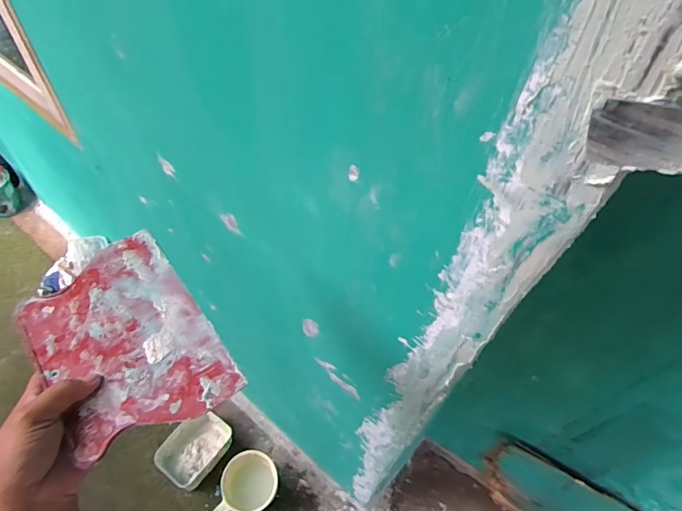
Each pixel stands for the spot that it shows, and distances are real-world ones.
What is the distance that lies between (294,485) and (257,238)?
98.6cm

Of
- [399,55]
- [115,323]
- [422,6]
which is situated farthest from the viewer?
[115,323]

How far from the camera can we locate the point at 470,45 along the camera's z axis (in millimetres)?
275

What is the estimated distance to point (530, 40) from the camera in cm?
25.1

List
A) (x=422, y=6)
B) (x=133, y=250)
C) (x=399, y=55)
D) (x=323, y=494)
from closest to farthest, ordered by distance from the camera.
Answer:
(x=422, y=6), (x=399, y=55), (x=133, y=250), (x=323, y=494)

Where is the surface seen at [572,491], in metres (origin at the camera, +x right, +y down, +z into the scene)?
(0.569, 0.581, 1.119)

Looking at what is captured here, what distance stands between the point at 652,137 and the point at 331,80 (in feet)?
0.761

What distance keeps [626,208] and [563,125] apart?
1.241ft

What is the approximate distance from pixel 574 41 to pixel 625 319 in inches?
21.19

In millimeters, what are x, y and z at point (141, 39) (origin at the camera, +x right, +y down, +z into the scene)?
(-248, -268, 531)

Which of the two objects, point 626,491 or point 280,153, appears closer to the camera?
point 280,153

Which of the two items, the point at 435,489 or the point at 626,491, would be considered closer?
the point at 626,491

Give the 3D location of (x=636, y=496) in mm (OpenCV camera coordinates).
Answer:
(605, 496, 940)

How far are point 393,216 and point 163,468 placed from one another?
4.065 ft

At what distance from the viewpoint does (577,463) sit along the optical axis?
986 millimetres

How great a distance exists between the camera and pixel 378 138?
372 mm

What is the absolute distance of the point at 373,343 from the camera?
59.8 cm

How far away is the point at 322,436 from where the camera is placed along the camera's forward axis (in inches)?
42.97

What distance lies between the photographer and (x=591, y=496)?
42.84 inches

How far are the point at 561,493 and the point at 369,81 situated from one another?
1.199 metres

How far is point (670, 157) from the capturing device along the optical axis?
0.238 meters

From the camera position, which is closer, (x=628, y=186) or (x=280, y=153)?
(x=280, y=153)

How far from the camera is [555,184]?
29.2cm
